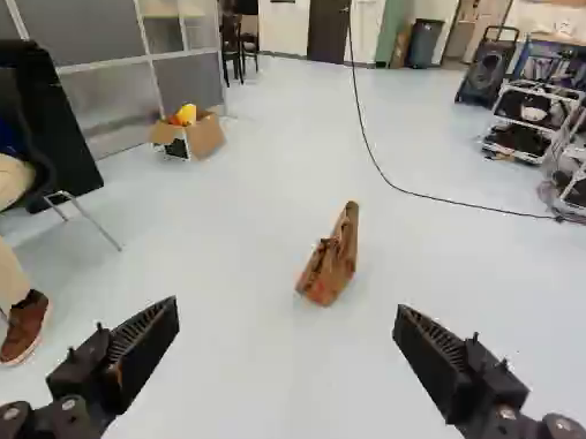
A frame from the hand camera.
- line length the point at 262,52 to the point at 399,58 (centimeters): 358.2
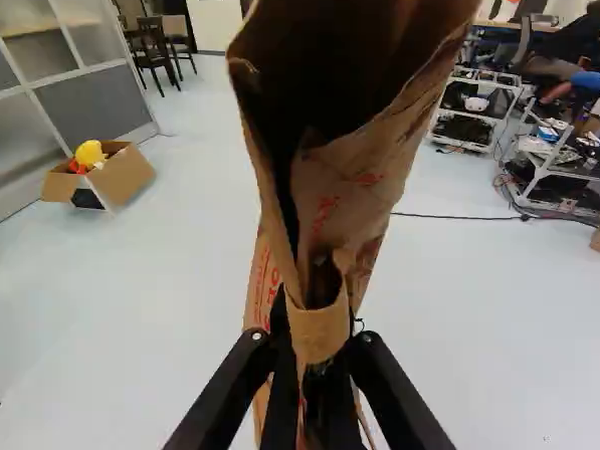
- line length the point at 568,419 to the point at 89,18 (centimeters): 341.1
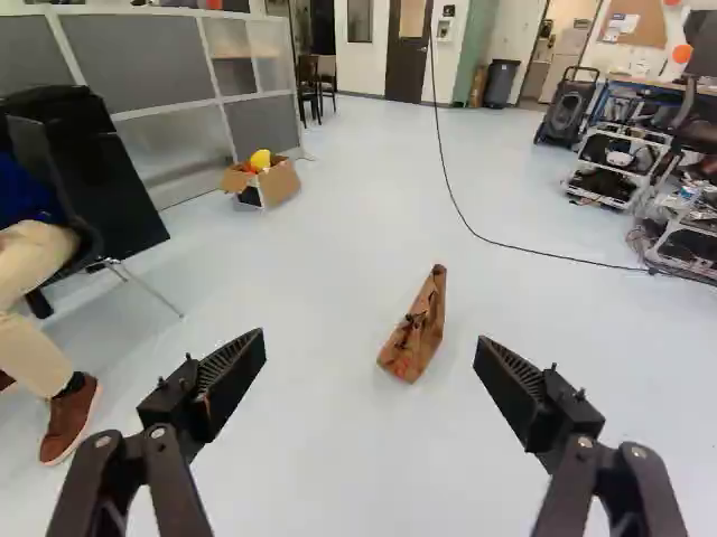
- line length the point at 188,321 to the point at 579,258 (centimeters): 232.2
